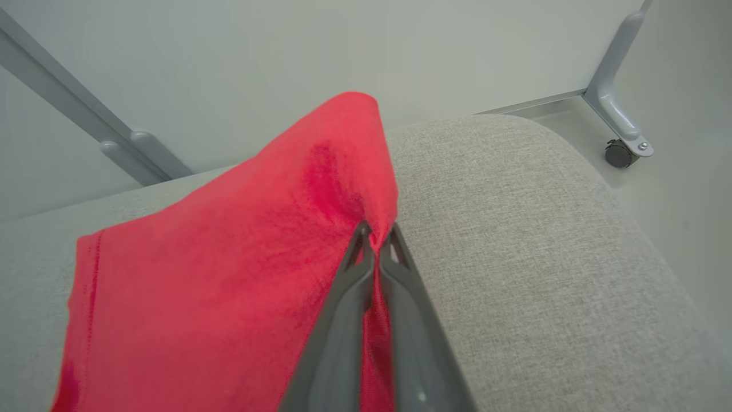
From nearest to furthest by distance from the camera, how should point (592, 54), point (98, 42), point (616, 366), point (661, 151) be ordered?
point (616, 366) < point (98, 42) < point (592, 54) < point (661, 151)

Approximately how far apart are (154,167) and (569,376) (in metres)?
0.752

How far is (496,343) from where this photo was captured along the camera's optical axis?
0.151 meters

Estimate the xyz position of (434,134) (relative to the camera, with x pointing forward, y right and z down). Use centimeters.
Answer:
(25.6, 6.3, -6.4)

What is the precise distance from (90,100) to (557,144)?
0.678 m

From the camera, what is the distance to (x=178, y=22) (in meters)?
0.387

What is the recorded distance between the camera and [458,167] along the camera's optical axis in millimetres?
227

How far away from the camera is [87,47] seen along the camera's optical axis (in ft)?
1.272

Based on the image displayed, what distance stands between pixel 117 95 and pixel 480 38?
62.8 cm

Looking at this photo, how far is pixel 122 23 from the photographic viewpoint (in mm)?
374

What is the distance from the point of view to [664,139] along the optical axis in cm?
59.1

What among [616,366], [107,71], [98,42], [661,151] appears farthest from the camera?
[661,151]

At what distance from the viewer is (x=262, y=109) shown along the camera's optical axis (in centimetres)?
53.0

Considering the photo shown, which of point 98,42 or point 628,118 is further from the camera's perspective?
point 628,118

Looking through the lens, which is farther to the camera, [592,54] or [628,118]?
[628,118]

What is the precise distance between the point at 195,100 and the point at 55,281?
0.381 metres

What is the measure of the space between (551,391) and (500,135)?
0.638 feet

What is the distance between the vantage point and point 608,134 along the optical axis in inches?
25.53

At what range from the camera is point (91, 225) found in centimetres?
24.1

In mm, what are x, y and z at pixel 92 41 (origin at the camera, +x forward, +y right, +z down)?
(384, -394, -237)

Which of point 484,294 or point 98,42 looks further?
point 98,42

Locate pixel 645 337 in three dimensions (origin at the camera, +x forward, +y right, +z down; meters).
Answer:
(0.149, 0.156, 0.074)

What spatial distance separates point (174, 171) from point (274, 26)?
0.403 metres
